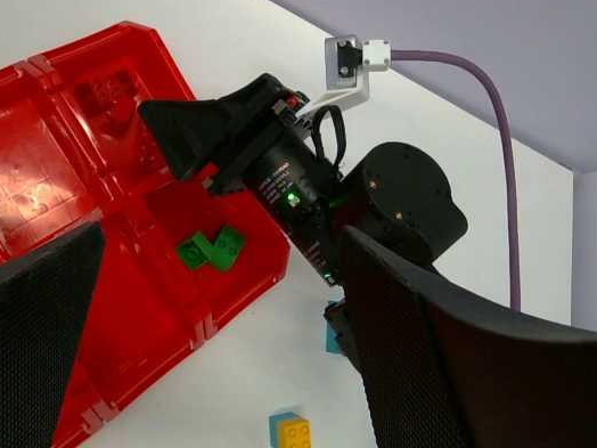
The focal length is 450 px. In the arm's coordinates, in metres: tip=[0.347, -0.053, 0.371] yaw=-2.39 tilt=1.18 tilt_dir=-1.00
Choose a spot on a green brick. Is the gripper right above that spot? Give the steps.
Green brick: at (229, 243)
Spot straight below the gripper: (92, 271)
Offset right in the image ≈ 0.145 m
Offset up in the image ≈ 0.035 m
Image right, in the arm's axes = (cos(yaw), sin(yaw)) = (cos(-2.39), sin(-2.39)) = (-0.731, -0.683)
Image up, in the arm's axes = (-sin(yaw), cos(yaw)) = (0.683, -0.731)
Move = offset right × image right + offset up × image up = 0.145 × (-0.731, -0.683) + 0.035 × (0.683, -0.731) = (-0.082, -0.125) m
New position = tip + move = (0.347, -0.053) + (-0.082, -0.125) = (0.265, -0.178) m
Distance to move = √((-0.082)² + (-0.125)²) = 0.149 m
Lined up (within 0.02 m)? 0.149 ≥ 0.02, so no
